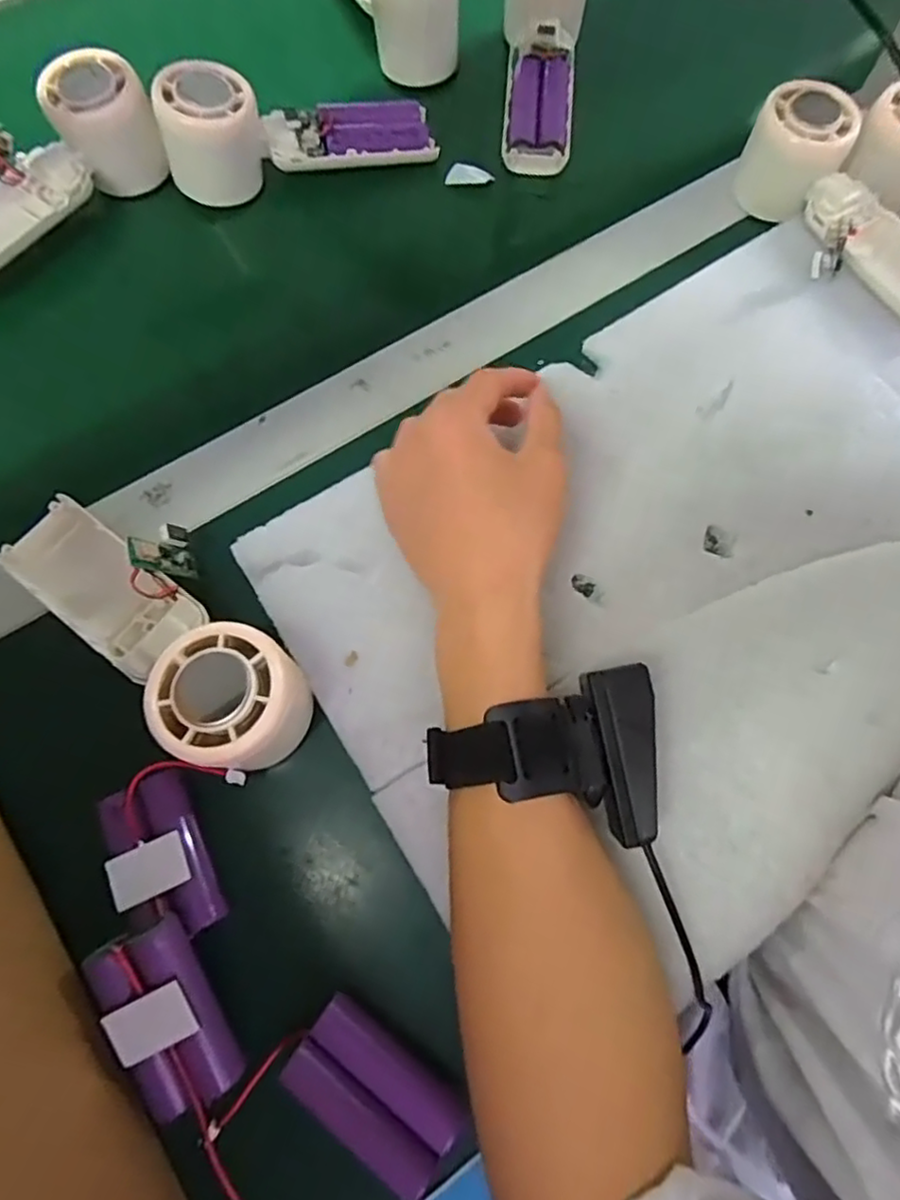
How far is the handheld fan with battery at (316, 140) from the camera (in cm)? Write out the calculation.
Opposite edges: (168, 165), (422, 107)
True span: about 15.9 cm
Span in pixels = sqrt((422 - 168)^2 + (165 - 107)^2) = 261 px
Focal length: about 650 px
Distance = focal length * true span / span in pixels = 650 * 15.9 / 261 = 39.6 cm
